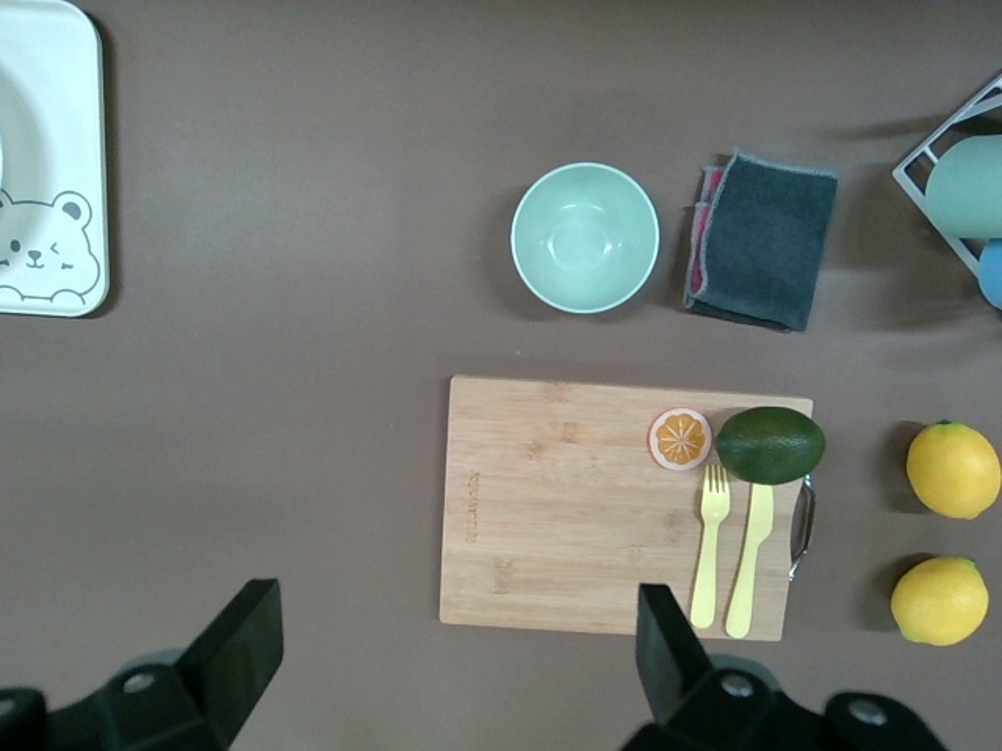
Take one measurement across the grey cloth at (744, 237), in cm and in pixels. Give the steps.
Real size ≈ 11.9 cm
Edge pixels: (691, 226), (823, 255)
Apparent size = √((823 - 691)² + (255 - 226)²) = 135 px
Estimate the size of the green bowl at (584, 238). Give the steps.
Real size ≈ 12.1 cm
Edge pixels: (584, 163), (584, 313)
Apparent size = 313 - 163 = 150 px
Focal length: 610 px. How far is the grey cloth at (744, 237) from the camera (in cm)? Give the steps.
Distance from the camera = focal length × real size / apparent size = 610 × 11.9 / 135 = 53.8 cm
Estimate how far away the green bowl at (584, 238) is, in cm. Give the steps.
Distance from the camera = focal length × real size / apparent size = 610 × 12.1 / 150 = 49.2 cm
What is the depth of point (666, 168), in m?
0.534
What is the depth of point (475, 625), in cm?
58.1
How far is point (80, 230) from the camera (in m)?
0.542
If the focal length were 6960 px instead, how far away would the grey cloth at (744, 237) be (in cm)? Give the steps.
Distance from the camera = focal length × real size / apparent size = 6960 × 11.9 / 135 = 613.5 cm
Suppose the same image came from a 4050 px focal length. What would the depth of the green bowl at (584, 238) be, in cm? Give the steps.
Distance from the camera = focal length × real size / apparent size = 4050 × 12.1 / 150 = 326.7 cm
